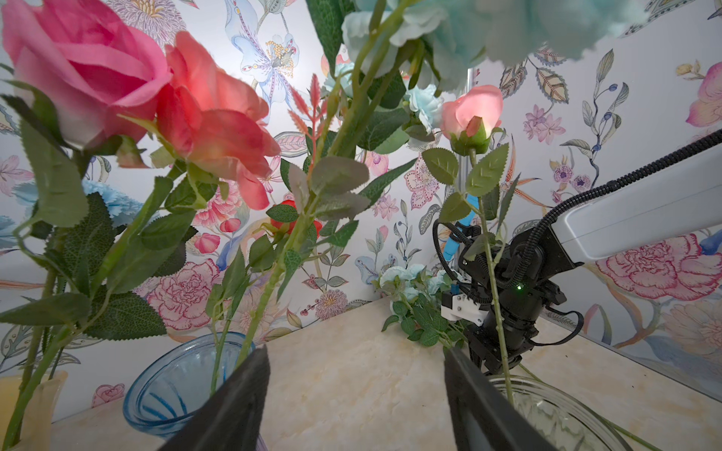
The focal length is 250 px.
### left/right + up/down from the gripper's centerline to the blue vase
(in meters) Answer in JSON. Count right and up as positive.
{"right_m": -0.173, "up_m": -0.149}

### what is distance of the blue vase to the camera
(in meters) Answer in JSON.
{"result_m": 0.232}

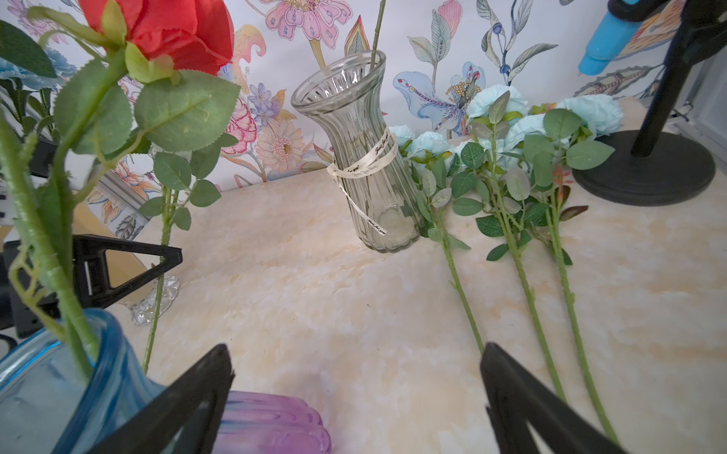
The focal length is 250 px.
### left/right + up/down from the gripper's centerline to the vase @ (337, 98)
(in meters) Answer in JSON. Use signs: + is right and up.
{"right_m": -0.017, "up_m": 0.076}

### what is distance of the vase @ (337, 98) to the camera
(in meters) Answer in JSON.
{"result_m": 0.213}

